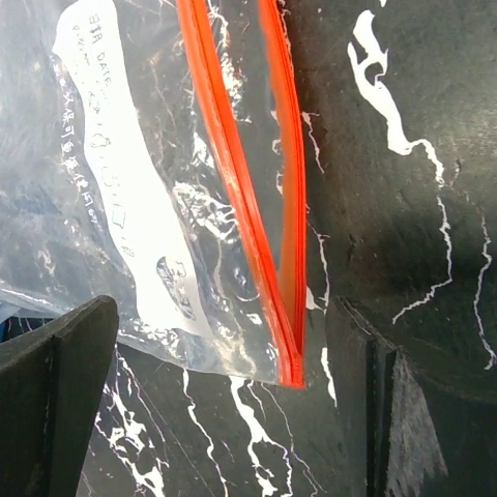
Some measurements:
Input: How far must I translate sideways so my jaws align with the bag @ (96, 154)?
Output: 5.5 cm left
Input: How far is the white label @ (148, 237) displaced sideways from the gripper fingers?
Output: 3.0 cm left
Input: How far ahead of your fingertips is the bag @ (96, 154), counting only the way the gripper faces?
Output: 7.6 cm
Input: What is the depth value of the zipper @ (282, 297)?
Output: 14.9 cm
